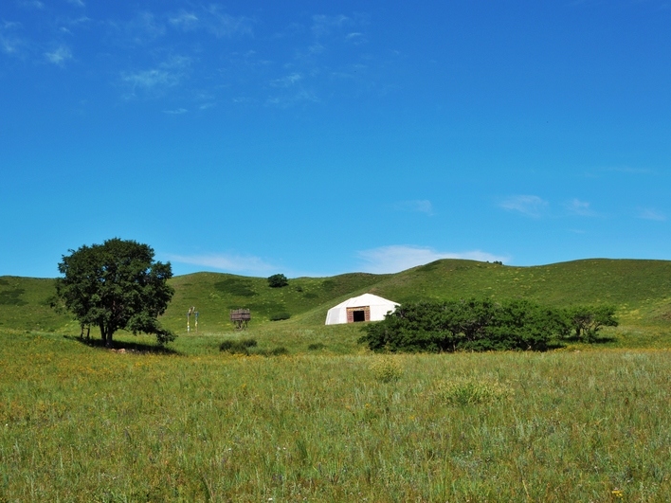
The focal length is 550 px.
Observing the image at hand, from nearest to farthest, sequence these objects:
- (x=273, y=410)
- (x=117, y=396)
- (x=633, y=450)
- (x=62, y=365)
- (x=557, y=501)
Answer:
(x=557, y=501) → (x=633, y=450) → (x=273, y=410) → (x=117, y=396) → (x=62, y=365)

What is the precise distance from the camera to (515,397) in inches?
419

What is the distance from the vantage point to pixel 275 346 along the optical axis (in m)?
48.8

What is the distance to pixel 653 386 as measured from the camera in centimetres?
1120

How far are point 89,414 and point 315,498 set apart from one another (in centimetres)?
718

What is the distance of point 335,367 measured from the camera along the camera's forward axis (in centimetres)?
1798

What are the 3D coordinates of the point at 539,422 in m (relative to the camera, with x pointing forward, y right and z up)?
(8.18, 3.07, -2.58)

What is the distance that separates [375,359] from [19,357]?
19.3 m

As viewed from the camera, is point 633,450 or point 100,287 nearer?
point 633,450

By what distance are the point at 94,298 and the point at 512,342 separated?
29.2 m

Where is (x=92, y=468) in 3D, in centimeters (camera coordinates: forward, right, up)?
(695, -306, -274)

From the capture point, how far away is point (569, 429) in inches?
305

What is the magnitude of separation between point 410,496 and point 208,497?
6.99ft

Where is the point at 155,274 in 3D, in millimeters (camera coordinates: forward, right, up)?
(41599, -13563, -1733)

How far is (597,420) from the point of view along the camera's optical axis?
8.16 m

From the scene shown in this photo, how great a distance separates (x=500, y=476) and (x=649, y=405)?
4714 mm

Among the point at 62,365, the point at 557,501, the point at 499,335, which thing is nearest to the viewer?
the point at 557,501

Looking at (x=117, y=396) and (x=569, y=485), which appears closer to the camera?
(x=569, y=485)

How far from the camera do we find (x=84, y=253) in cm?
4098

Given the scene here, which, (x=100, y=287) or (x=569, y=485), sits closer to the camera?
(x=569, y=485)

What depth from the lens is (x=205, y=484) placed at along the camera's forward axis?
20.1ft

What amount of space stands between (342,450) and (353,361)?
1320 cm

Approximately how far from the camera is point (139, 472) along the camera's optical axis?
674 cm
